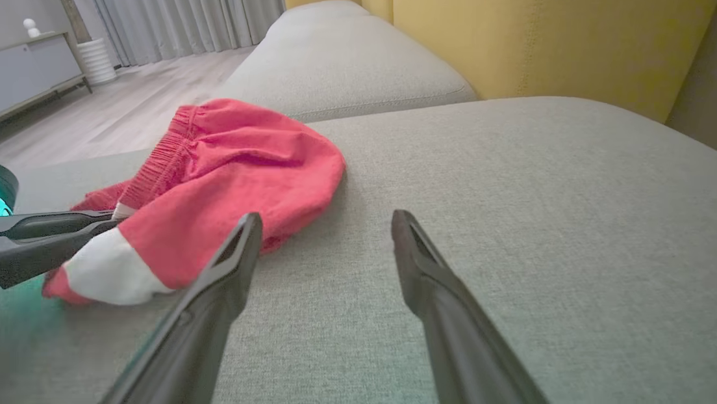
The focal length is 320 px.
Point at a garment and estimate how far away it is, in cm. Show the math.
Location: (239, 161)
Edges: (100, 300), (293, 119)
Apparent size = √((293 - 100)² + (300 - 119)²) = 265 px
Physical size ≈ 18.7 cm
Distance = focal length · physical size / apparent size = 320 · 18.7 / 265 = 22.6 cm
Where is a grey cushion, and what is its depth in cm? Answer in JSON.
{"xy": [571, 201], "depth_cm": 22.5}
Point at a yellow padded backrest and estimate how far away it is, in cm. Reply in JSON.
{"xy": [568, 15], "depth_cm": 45.1}
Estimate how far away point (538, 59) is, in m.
0.50
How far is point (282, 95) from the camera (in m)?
0.61
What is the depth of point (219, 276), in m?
0.08
